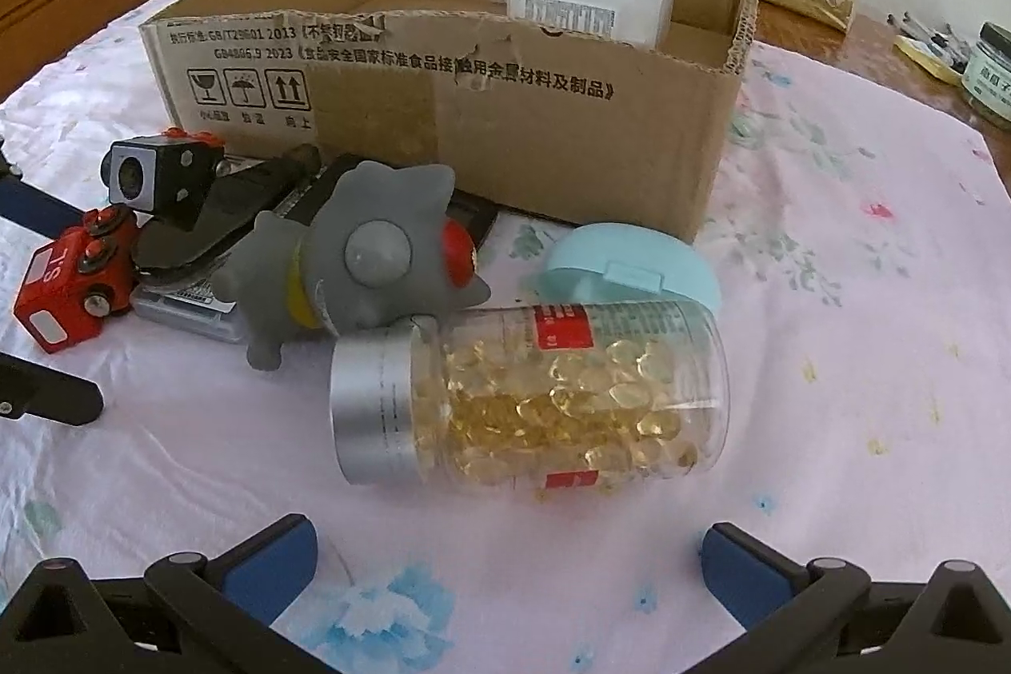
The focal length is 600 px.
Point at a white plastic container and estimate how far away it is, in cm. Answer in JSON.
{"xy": [609, 2], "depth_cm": 25.8}
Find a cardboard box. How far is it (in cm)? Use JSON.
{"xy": [337, 53], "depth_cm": 18.3}
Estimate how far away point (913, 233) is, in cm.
23.3
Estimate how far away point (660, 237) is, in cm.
19.0
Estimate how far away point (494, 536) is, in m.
0.153
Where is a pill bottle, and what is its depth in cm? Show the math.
Position in the image: (564, 396)
Edge pixels: (331, 408), (727, 389)
Size in the image = sqrt((727 - 331)**2 + (408 - 389)**2) = 396 px
True size ~ 9.1 cm
Depth = focal length * true size / size in the image = 600 * 9.1 / 396 = 13.8 cm
